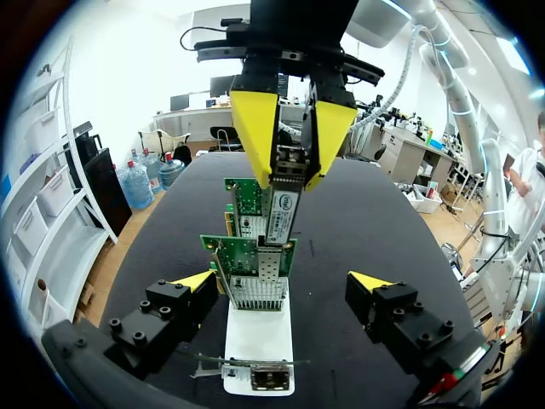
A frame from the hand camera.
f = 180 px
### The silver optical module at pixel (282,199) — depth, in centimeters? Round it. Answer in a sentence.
The distance between the lens and the silver optical module at pixel (282,199) is 9 cm.

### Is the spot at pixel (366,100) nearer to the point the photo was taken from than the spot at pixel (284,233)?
No

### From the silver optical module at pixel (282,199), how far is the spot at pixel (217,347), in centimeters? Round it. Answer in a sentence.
The distance of the silver optical module at pixel (282,199) from the spot at pixel (217,347) is about 20 cm.

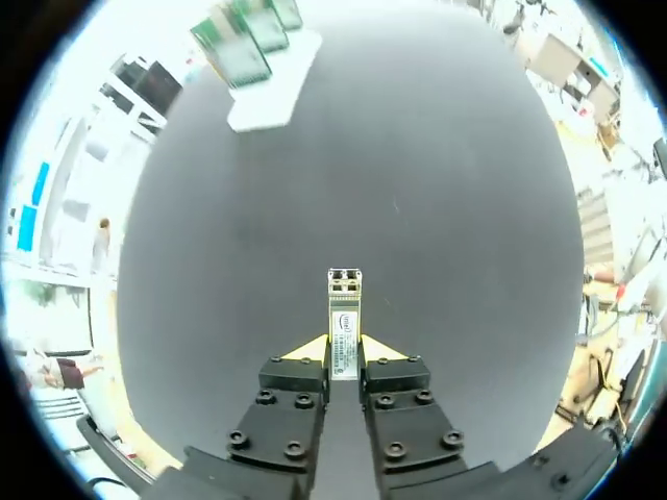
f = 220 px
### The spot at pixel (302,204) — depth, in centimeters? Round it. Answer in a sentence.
The distance between the lens and the spot at pixel (302,204) is 19 cm.

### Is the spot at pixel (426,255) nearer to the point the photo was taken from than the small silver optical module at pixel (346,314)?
No

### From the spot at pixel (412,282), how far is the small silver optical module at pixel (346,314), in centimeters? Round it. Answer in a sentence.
The distance of the spot at pixel (412,282) from the small silver optical module at pixel (346,314) is about 9 cm.

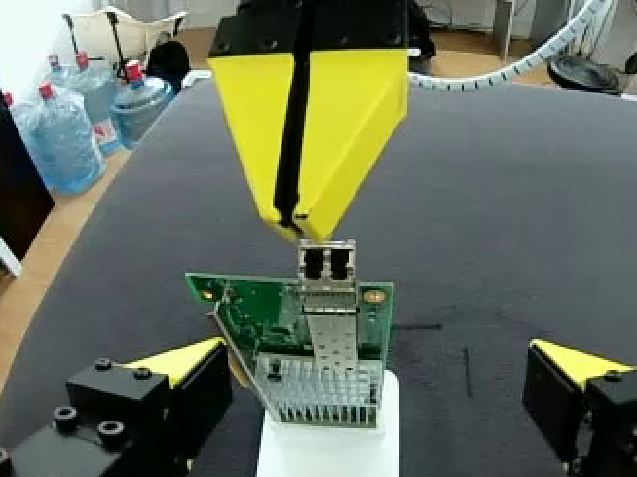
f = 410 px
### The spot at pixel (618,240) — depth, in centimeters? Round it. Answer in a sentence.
The distance between the lens and the spot at pixel (618,240) is 30 cm.

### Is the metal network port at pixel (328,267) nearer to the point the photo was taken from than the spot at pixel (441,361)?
Yes

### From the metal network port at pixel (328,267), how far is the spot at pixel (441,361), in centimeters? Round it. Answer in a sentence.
The distance of the metal network port at pixel (328,267) from the spot at pixel (441,361) is about 17 cm.

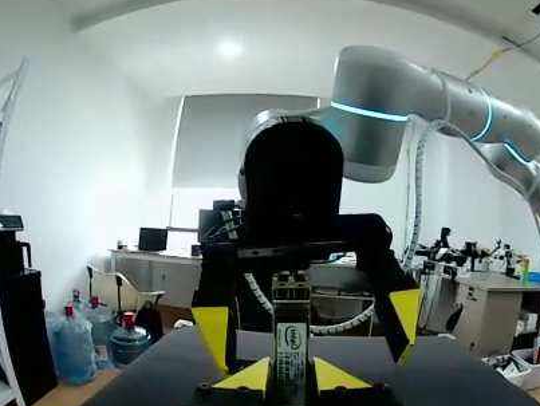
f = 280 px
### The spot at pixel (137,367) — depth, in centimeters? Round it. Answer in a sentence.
The distance between the lens and the spot at pixel (137,367) is 38 cm.

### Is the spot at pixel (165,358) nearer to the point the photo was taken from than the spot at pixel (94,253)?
Yes

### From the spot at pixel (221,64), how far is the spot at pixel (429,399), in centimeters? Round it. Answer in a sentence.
The distance of the spot at pixel (221,64) from the spot at pixel (429,399) is about 289 cm.

